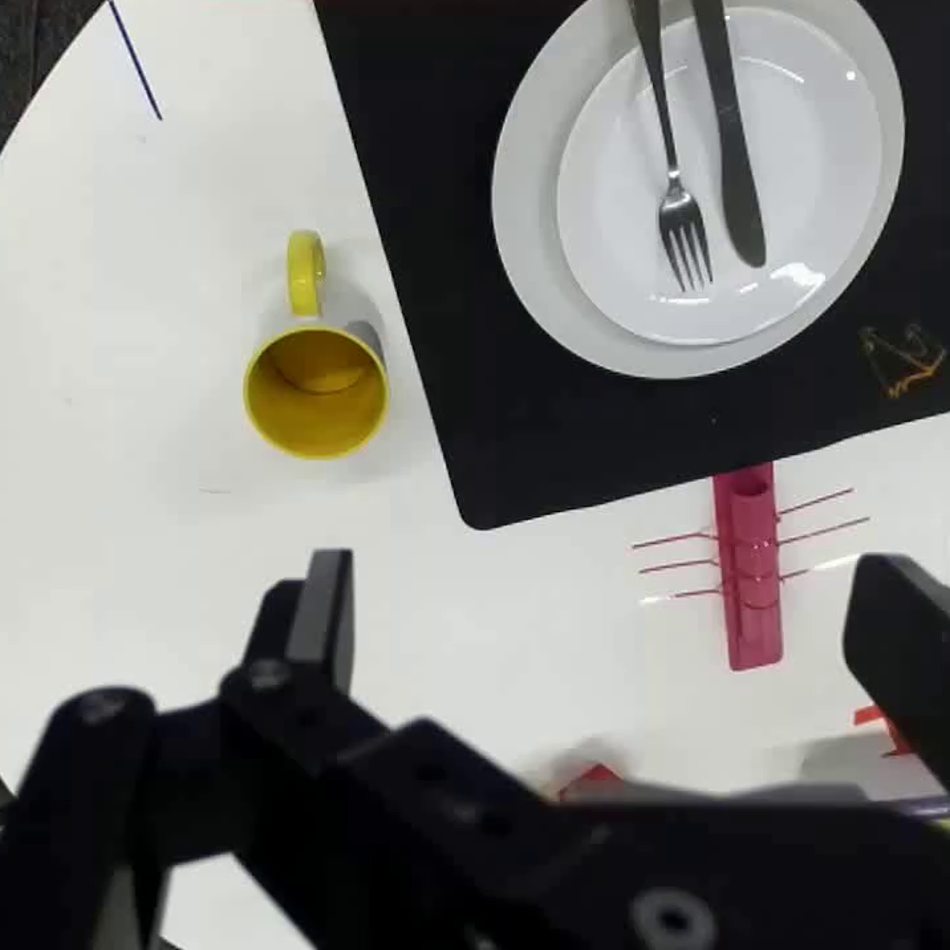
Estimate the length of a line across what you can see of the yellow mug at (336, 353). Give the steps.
Real span ~ 7.3 cm
Edge pixels: (272, 333), (386, 370)
Span in the image = sqrt((386 - 272)**2 + (370 - 333)**2) = 120 px
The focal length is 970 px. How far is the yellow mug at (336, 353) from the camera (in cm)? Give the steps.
Depth = focal length * real span / span in the image = 970 * 7.3 / 120 = 59.0 cm
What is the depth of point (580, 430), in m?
0.648
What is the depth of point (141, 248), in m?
0.576
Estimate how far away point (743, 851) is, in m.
0.093
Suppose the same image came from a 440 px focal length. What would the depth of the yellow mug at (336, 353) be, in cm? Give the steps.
Depth = focal length * real span / span in the image = 440 * 7.3 / 120 = 26.8 cm
